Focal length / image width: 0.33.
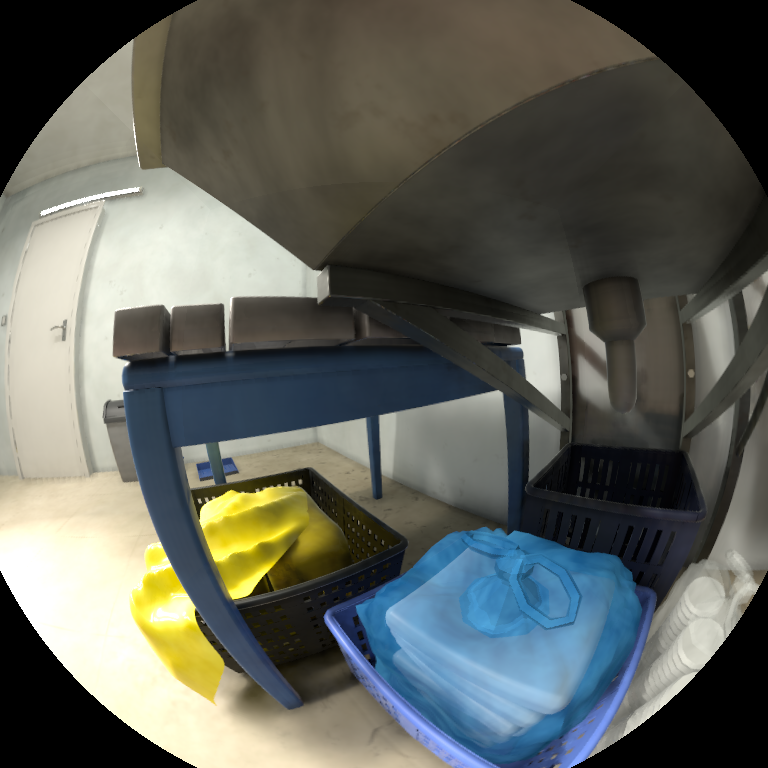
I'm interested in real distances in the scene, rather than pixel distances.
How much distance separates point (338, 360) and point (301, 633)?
41.8 centimetres

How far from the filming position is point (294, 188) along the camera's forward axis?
0.10 metres

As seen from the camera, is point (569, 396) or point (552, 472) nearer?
point (552, 472)

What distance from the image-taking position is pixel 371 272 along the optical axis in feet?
0.59

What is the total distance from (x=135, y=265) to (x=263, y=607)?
7.174ft

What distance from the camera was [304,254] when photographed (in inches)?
6.17

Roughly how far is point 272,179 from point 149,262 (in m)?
2.10

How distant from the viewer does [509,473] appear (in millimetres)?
465

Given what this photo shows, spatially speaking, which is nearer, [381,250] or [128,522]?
[381,250]

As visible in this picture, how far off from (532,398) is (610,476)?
0.36m

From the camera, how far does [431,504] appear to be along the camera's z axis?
2.818 ft

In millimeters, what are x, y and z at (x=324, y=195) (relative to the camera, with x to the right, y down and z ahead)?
(-30, -96, 104)

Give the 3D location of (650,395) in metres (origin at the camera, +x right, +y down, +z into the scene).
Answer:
(0.545, 0.024, 0.322)

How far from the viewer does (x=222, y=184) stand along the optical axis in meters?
0.11

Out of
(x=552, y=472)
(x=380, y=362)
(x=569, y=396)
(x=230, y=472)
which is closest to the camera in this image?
(x=380, y=362)

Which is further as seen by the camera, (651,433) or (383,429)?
(383,429)

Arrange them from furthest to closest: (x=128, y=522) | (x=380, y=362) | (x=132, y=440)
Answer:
(x=128, y=522)
(x=380, y=362)
(x=132, y=440)

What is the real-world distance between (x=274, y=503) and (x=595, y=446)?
654 millimetres

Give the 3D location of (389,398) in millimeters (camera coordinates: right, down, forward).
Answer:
(6, 15, 273)

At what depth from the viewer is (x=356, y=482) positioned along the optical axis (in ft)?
3.69

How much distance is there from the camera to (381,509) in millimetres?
859

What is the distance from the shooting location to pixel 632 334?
0.17 meters

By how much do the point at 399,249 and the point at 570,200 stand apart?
0.356ft
